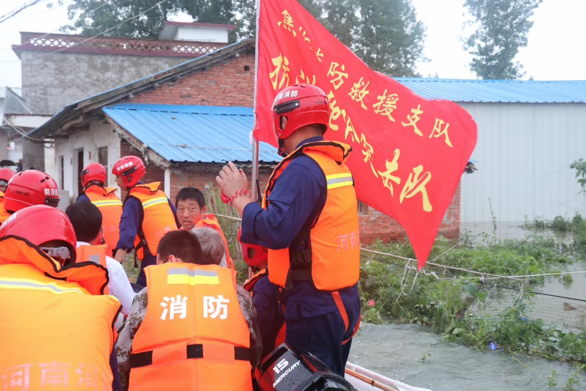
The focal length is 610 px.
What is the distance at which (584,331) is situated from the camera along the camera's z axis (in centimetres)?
639

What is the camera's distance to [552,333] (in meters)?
6.53

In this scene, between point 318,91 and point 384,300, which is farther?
point 384,300

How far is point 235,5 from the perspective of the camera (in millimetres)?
35394

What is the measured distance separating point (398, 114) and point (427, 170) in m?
0.50

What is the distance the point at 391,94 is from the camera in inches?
179

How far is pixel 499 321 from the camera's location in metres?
6.81

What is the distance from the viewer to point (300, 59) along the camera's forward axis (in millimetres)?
4503

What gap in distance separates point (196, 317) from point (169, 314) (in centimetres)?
11

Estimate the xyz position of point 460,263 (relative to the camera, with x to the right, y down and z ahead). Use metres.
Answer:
(3.06, 1.24, 11.24)

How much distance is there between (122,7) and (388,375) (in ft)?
108

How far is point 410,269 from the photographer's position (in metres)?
8.74

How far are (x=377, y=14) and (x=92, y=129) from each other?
23.4 meters

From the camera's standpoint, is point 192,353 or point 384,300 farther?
point 384,300

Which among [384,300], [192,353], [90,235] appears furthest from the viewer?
[384,300]

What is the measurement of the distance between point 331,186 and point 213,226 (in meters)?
2.56

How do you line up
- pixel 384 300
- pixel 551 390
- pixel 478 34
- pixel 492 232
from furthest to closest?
pixel 478 34
pixel 492 232
pixel 384 300
pixel 551 390

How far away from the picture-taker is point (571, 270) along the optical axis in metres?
12.0

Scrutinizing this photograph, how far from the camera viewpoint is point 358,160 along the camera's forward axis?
4.31 m

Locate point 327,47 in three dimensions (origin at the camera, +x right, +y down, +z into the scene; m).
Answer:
(0.26, -1.10, 4.57)

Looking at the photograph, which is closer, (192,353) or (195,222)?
(192,353)

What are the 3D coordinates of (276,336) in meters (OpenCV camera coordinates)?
(-0.08, 0.73, 3.22)

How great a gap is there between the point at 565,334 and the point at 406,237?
8.75 m
